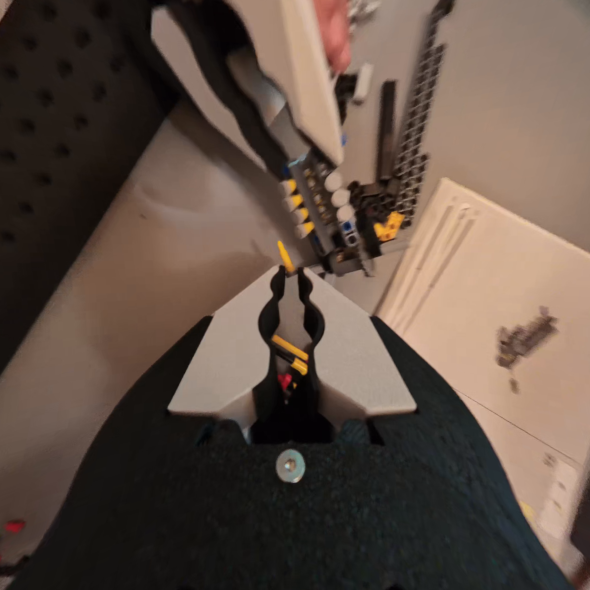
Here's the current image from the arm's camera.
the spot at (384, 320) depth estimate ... 7.6 inches
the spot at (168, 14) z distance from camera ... 4.2 inches
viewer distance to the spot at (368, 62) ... 7.1 inches
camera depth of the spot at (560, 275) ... 7.9 inches
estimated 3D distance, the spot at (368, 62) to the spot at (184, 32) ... 5.4 inches
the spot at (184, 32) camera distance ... 4.3 inches
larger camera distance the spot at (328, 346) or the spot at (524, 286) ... the spot at (524, 286)
